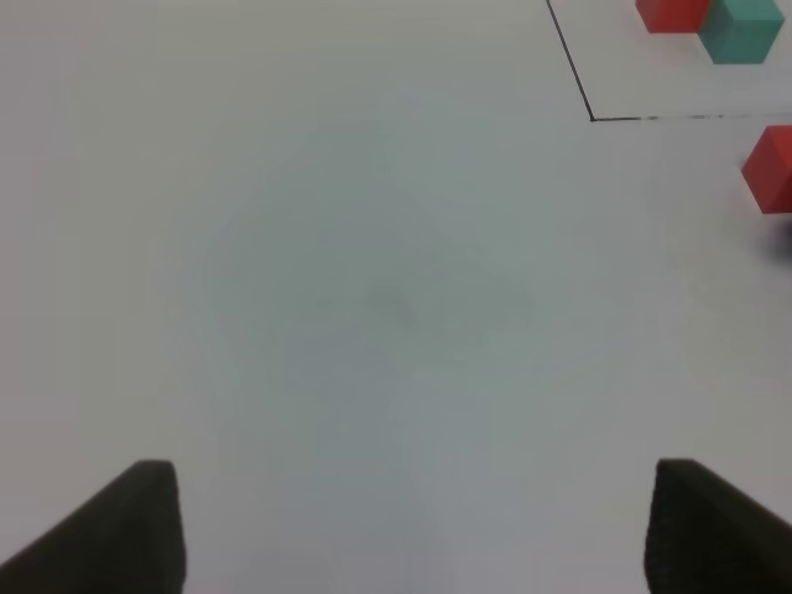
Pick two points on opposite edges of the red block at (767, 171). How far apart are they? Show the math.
Real span ≈ 4.9 cm
Edge pixels: (767, 128), (767, 213)
Span in pixels = 213 − 128 = 85 px
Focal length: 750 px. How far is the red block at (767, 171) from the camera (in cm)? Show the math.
Distance from the camera = focal length × real span ÷ span in pixels = 750 × 4.9 ÷ 85 = 43.2 cm
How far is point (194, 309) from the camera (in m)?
0.391
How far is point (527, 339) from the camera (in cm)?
38.6
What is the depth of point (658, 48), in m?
0.529
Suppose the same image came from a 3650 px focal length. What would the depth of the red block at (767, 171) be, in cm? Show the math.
Distance from the camera = focal length × real span ÷ span in pixels = 3650 × 4.9 ÷ 85 = 210.4 cm
